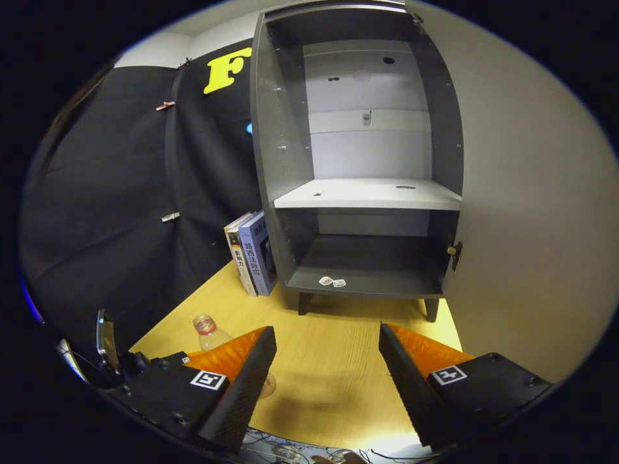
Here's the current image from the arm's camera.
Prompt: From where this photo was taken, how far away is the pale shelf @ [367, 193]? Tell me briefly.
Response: Approximately 34.8 cm.

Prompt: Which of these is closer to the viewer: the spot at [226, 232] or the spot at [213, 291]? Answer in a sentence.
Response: The closer one is the spot at [226, 232].

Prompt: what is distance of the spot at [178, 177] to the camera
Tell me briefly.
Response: 91.8 cm or so.

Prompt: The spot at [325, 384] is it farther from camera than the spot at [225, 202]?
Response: no

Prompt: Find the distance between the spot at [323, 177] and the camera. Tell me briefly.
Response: Close to 56.0 cm.

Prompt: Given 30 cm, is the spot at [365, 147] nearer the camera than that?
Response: no

